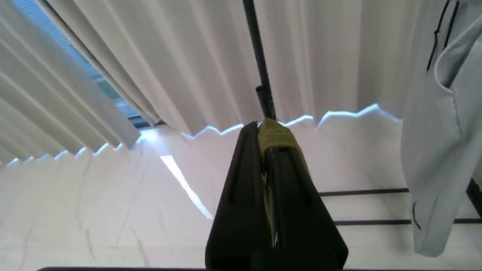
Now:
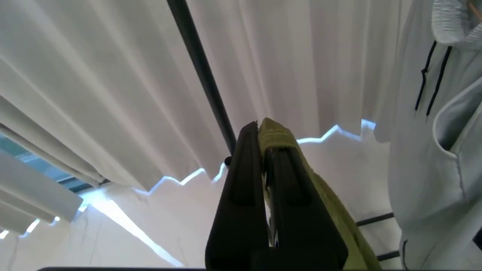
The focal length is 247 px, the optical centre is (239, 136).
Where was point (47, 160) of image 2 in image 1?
[120, 95]
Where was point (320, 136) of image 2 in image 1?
[356, 112]
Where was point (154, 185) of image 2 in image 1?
[198, 132]
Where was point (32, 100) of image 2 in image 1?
[118, 41]
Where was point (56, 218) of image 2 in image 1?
[120, 145]
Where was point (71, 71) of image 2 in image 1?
[150, 19]
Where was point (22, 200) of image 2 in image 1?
[98, 125]
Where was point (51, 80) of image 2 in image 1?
[135, 25]
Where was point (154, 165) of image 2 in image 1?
[202, 114]
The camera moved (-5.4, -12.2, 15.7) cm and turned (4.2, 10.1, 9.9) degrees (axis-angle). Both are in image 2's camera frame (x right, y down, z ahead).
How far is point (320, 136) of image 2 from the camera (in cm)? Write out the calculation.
In image 1: (356, 112)
Lens distortion: small
Without the rotation = (356, 112) rotated by (-4.2, -10.1, -9.9) degrees = (302, 116)
Shift in y = 116 - 136 = -20 px
Pixels from centre = 116 - 136 = -20 px
Depth = (focal length * move down - pixels from centre * move ahead) / shift = (247 * (-12.2) - (-20) * 15.7) / (-20) = (-3013.4 - (-314)) / (-20) = -2699.4 / (-20) = 135.0 cm
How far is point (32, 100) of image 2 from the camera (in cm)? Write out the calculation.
In image 1: (118, 41)
Lens distortion: small
Without the rotation = (118, 41) rotated by (-4.2, -10.1, -9.9) degrees = (47, 79)
Shift in y = 79 - 100 = -21 px
Pixels from centre = 79 - 136 = -57 px
Depth = (focal length * move down - pixels from centre * move ahead) / shift = (247 * (-12.2) - (-57) * 15.7) / (-21) = (-3013.4 - (-894.9)) / (-21) = -2118.5 / (-21) = 100.9 cm
